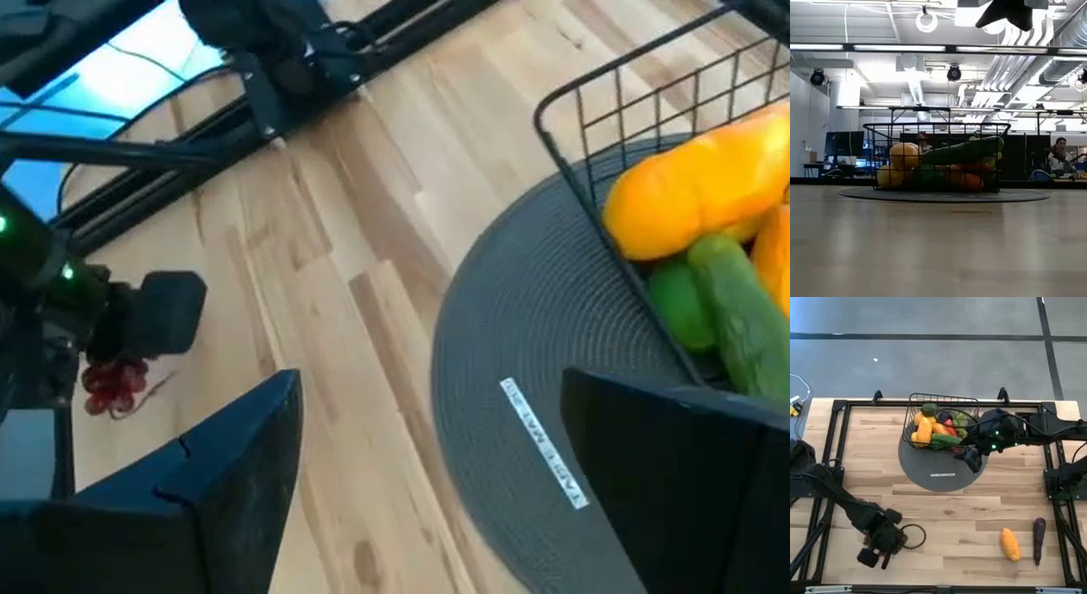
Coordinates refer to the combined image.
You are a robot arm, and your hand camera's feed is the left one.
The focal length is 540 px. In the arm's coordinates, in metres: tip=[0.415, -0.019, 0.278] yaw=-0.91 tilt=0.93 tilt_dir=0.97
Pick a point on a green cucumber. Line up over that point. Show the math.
Green cucumber: at (746, 322)
Where the gripper would land: (571, 532)
Error right in the picture ≈ 0.110 m
Error up in the picture ≈ 0.088 m
Picture right, in the arm's axes = (cos(yaw), sin(yaw)) = (cos(-0.91), sin(-0.91)) = (0.614, -0.790)
Picture up, in the arm's axes = (-sin(yaw), cos(yaw)) = (0.790, 0.614)
Move = error right * picture right + error up * picture up = 0.110 * (0.614, -0.790) + 0.088 * (0.790, 0.614) = (0.137, -0.033) m
New position = tip + move = (0.415, -0.019) + (0.137, -0.033) = (0.552, -0.052) m
Length of the move = sqrt(0.137^2 + (-0.033)^2) = 0.141 m
Already lined up (within 0.02 m)? 0.141 >= 0.02, so no
